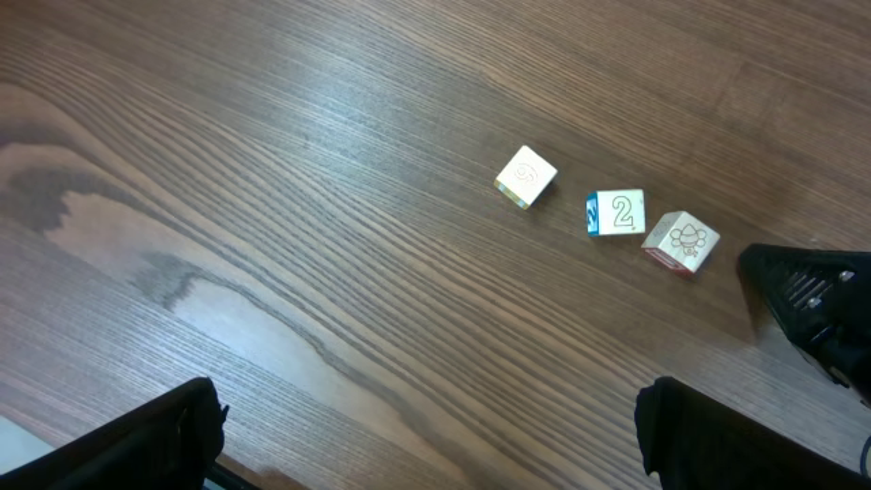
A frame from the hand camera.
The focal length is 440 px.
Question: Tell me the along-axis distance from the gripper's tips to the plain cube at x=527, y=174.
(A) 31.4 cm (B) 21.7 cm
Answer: B

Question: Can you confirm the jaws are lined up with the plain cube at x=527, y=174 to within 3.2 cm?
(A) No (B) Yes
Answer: A

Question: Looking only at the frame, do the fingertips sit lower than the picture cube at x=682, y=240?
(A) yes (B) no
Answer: A

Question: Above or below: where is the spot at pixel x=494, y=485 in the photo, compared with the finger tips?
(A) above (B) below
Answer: B

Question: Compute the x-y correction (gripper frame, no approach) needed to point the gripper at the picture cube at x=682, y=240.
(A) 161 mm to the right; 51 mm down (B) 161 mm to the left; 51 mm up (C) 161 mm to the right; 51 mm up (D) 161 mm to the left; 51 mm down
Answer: A

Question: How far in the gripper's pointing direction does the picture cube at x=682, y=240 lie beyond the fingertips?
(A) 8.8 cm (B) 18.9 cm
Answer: B

